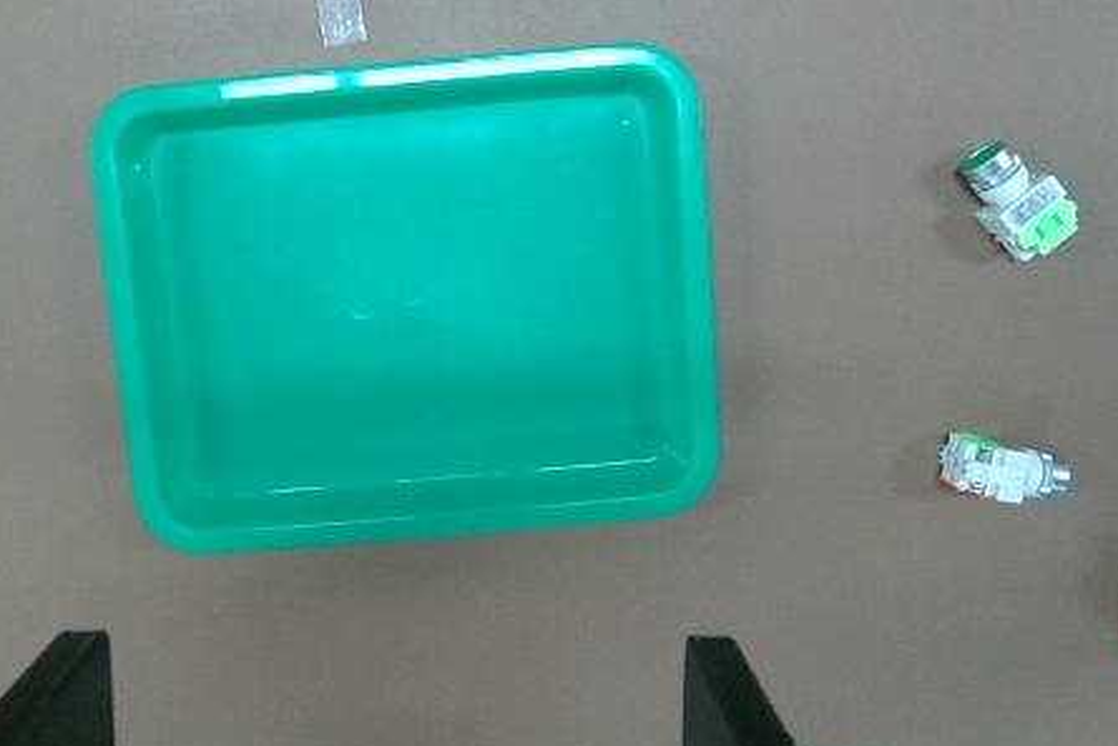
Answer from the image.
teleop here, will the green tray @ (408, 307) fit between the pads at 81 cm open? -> Yes
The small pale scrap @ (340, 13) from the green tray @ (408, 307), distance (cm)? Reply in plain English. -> It's about 17.2 cm.
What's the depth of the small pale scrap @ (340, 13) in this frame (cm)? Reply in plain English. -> I'd say 54.9 cm.
